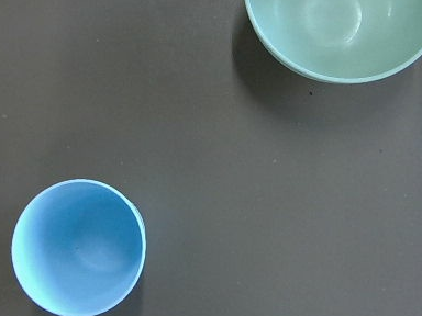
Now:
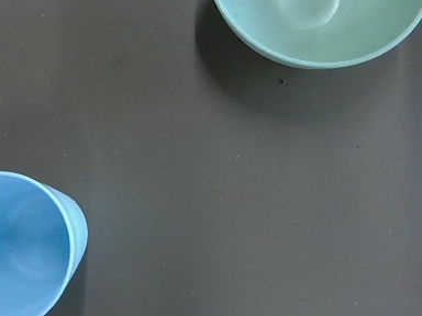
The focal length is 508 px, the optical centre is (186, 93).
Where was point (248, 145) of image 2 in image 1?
[283, 151]
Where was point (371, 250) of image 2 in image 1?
[396, 242]
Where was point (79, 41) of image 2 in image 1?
[130, 62]
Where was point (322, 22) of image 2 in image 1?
[346, 40]
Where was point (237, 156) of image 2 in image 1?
[274, 161]
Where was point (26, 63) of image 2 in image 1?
[84, 82]
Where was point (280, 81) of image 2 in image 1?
[310, 94]
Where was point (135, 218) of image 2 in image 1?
[185, 218]
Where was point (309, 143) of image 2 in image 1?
[337, 148]
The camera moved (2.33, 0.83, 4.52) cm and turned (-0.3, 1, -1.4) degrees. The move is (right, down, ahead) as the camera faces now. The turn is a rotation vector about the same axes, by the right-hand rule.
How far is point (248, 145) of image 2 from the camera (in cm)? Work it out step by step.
In image 1: (283, 151)
Lens distortion: small
Without the rotation = (283, 151) rotated by (0.3, -1, 1.4) degrees = (272, 150)
Disparity in x = 272 − 248 = 24 px
Pixels from centre = 272 − 186 = 86 px
Depth = (focal length × move right − pixels from centre × move ahead) ÷ disparity = (508 × 2.33 − 86 × 4.52) ÷ 24 = (1183.64 − 388.72) ÷ 24 = 794.92 ÷ 24 = 33.1 cm
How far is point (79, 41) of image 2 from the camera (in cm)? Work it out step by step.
In image 1: (130, 62)
Lens distortion: small
Without the rotation = (130, 62) rotated by (0.3, -1, 1.4) degrees = (122, 58)
Disparity in x = 122 − 79 = 43 px
Pixels from centre = 122 − 186 = -64 px
Depth = (focal length × move right − pixels from centre × move ahead) ÷ disparity = (508 × 2.33 − (-64) × 4.52) ÷ 43 = (1183.64 − (-289.28)) ÷ 43 = 1472.92 ÷ 43 = 34.3 cm
